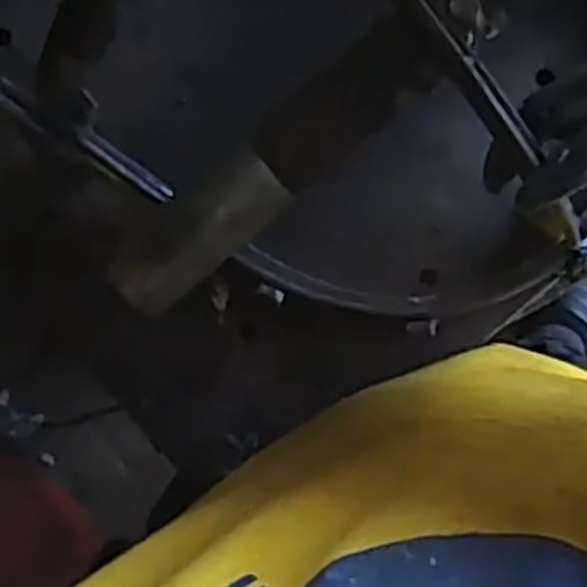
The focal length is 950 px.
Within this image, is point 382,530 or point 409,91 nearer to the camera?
point 382,530

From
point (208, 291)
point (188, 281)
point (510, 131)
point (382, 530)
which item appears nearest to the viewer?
point (382, 530)

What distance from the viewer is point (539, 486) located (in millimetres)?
267

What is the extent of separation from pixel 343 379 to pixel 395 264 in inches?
2.06

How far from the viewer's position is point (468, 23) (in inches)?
11.67

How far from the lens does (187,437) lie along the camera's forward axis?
0.414 m

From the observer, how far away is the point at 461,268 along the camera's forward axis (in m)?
0.393

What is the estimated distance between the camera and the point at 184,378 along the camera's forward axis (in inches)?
16.45

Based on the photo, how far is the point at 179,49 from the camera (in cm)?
40.8

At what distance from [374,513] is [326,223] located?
0.529 ft

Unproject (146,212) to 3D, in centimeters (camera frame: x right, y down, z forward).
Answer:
(-5.7, -3.2, 38.0)

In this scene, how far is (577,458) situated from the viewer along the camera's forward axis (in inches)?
11.11

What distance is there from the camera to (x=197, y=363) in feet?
1.363

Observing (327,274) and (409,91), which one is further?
(327,274)

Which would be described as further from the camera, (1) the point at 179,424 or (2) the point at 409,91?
(1) the point at 179,424

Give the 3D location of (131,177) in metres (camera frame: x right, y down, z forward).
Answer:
(-0.064, -0.046, 0.384)

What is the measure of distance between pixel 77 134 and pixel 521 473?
0.701ft

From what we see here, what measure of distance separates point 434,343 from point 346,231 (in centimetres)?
5.9

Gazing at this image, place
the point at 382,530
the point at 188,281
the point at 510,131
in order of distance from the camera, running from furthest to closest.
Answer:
the point at 188,281
the point at 510,131
the point at 382,530

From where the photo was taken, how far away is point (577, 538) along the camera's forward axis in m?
0.248

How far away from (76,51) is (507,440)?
0.189 m

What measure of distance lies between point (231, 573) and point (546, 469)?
0.093m

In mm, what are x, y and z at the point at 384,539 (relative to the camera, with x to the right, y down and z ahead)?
(24, 63, 252)
